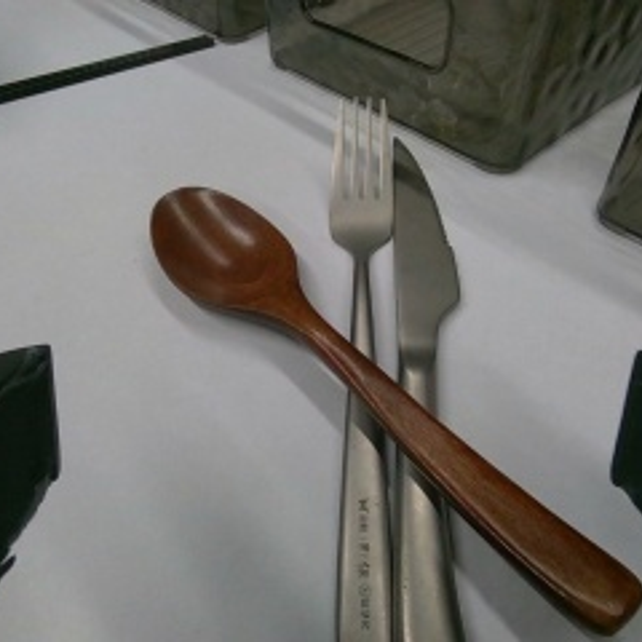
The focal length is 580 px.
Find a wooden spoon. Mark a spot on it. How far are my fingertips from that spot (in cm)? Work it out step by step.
Where the fingertips would meet: at (320, 355), depth: about 11.2 cm
Wooden spoon: at (226, 255), depth: about 18.7 cm
Forward = object depth - fingertip depth = 18.7 - 11.2 = 7.5 cm
Right of the fingertips: about -2.5 cm
Down from the fingertips: about -2.8 cm
Distance = sqrt(forward^2 + right^2 + down^2) = sqrt(7.5^2 + (-2.5)^2 + (-2.8)^2) = 8.4 cm
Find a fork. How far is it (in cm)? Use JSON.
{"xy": [359, 167], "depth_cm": 24.0}
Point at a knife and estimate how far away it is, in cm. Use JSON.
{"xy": [426, 611], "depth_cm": 12.7}
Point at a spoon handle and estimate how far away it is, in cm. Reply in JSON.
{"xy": [581, 576], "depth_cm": 11.5}
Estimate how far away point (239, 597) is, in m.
0.14
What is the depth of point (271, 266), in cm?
18.6
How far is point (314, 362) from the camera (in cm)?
17.8
